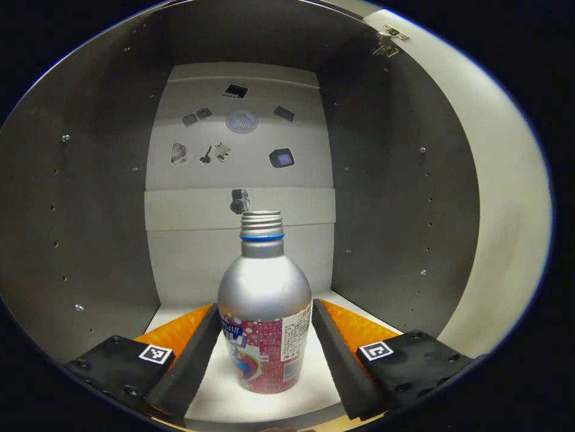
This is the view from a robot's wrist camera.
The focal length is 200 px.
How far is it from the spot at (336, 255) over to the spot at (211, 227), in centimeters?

around 24.9 cm

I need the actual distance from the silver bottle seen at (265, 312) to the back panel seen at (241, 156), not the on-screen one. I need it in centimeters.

around 30.7 cm

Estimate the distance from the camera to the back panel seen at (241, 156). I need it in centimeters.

around 32.8 cm

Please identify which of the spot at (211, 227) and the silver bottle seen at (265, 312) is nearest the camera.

the silver bottle seen at (265, 312)

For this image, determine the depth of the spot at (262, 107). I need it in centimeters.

around 34.1 cm

